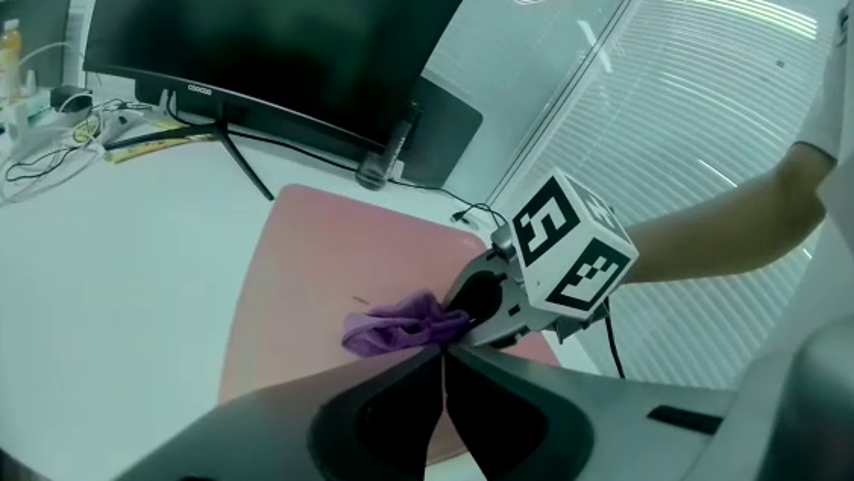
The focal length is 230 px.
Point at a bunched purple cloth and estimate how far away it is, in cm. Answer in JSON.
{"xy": [404, 325], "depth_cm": 19.7}
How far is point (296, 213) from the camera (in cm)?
30.2
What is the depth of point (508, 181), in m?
0.744
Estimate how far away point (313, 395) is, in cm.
5.3
